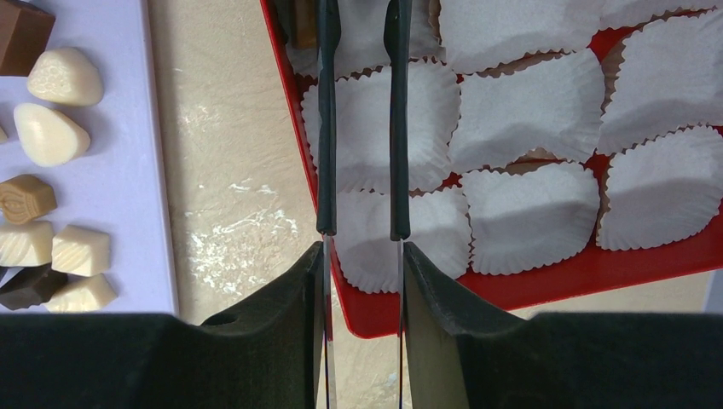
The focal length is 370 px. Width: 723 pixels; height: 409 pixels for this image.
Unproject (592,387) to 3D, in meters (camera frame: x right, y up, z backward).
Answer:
(0.019, -0.015, -0.031)

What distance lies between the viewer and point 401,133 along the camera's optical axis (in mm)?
135

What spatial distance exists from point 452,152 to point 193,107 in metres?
0.153

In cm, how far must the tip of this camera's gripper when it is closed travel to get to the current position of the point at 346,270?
9.6

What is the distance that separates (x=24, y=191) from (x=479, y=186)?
0.265 metres

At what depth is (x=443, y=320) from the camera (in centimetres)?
7.1

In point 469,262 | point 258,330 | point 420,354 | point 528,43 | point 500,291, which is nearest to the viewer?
point 258,330

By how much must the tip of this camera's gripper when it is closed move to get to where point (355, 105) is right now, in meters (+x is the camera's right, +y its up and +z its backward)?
(-0.006, 0.076, -0.064)

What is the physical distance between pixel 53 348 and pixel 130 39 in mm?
218

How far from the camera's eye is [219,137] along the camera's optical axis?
221 millimetres

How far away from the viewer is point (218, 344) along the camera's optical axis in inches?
1.72

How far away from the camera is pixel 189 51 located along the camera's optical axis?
0.203 meters

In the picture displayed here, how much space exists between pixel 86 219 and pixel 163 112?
87 millimetres

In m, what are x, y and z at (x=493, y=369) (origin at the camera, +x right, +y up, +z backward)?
(0.016, -0.020, -0.046)

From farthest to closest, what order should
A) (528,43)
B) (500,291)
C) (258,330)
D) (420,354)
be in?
(500,291) → (528,43) → (420,354) → (258,330)

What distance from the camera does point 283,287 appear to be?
0.315 ft

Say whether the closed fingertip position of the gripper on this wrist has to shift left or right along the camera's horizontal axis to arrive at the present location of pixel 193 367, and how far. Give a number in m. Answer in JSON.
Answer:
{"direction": "left", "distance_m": 0.017}

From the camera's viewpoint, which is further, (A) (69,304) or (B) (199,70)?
(A) (69,304)

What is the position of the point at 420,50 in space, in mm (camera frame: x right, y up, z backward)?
(28, 86, -198)

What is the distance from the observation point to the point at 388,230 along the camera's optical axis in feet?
0.799

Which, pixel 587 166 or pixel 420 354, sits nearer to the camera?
pixel 420 354

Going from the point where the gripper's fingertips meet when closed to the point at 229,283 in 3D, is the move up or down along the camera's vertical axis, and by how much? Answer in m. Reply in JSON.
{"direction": "down", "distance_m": 0.035}

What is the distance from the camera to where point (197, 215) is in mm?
237

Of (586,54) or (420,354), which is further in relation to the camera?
(586,54)

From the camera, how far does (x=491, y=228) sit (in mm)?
244

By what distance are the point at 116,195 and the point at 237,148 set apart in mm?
81

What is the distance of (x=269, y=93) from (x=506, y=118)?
0.443ft
